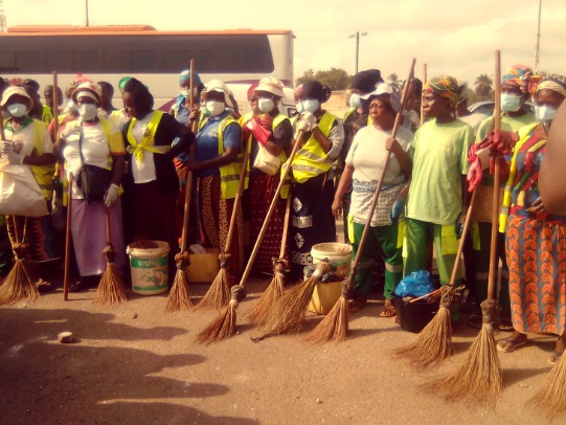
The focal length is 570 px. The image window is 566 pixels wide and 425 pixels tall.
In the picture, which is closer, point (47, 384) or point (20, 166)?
point (47, 384)

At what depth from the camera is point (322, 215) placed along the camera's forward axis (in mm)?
5834

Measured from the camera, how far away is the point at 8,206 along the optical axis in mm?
5691

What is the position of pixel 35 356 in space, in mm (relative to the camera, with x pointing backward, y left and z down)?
(-4415, 1896, 1100)

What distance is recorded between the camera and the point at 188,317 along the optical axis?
203 inches

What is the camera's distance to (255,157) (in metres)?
5.93

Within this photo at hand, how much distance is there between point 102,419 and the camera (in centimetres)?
349

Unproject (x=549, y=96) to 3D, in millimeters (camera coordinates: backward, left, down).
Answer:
(-3936, -1849, -802)

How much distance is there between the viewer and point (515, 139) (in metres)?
4.05

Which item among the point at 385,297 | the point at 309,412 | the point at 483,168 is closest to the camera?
the point at 309,412

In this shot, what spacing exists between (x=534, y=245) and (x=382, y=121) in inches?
63.8

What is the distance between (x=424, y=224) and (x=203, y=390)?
7.31 feet

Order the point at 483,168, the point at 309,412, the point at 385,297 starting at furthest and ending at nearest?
the point at 385,297
the point at 483,168
the point at 309,412

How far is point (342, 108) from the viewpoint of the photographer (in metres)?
25.7

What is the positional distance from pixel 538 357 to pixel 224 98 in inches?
149

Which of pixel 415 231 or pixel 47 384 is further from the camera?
pixel 415 231

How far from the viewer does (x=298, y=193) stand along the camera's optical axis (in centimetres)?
572

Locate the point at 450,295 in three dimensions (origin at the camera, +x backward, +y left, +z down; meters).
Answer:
(-4.37, -1.28, 0.64)

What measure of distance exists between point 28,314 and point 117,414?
2.24m

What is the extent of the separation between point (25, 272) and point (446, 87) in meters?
4.37

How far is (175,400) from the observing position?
146 inches

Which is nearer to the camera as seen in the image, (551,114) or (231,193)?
(551,114)

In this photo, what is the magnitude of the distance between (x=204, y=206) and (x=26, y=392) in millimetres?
2688
